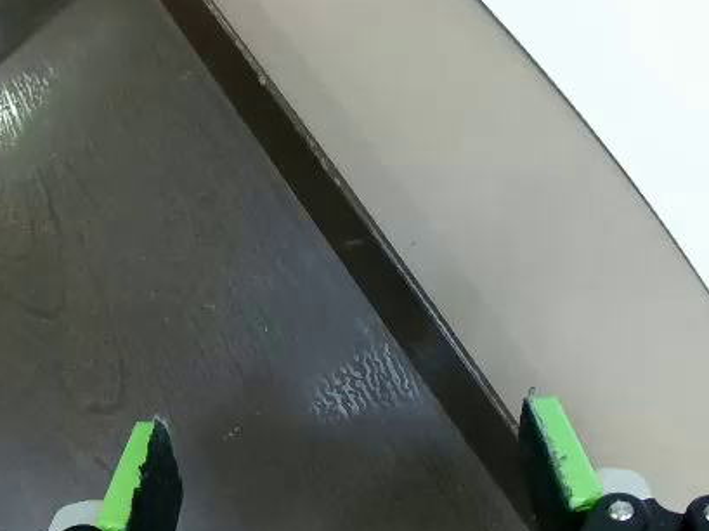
<question>Is the point at (49, 129) at less than 35 cm from the camera?</question>
<answer>yep</answer>
<question>Distance of the point at (694, 393) from the lens, in cm? No need to be exact.</question>
<answer>23 cm</answer>
<question>So how far away from us is the point at (316, 210) in this picture, in cm? No need to be exact.</question>
<answer>25 cm</answer>
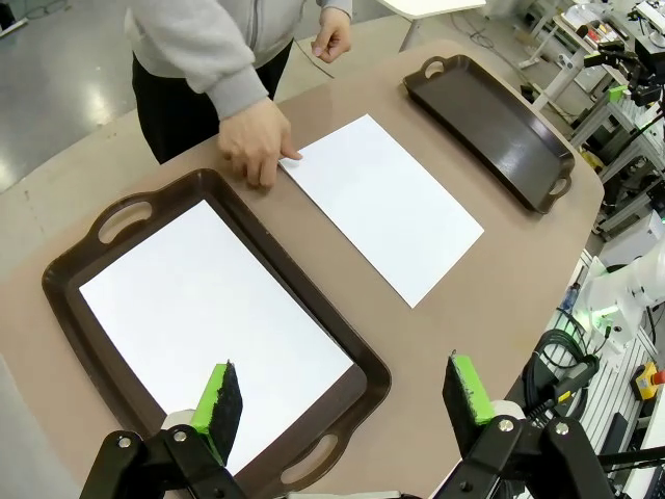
<question>Is the point at (551, 121) at less than 600 cm from the camera?</question>
<answer>yep</answer>
<question>Distance of the point at (70, 140) from the lens, in cm? No need to be exact.</question>
<answer>134 cm</answer>
<question>So how far away from us is the point at (372, 36) in this picture, in cm? No need to be exact.</question>
<answer>220 cm</answer>
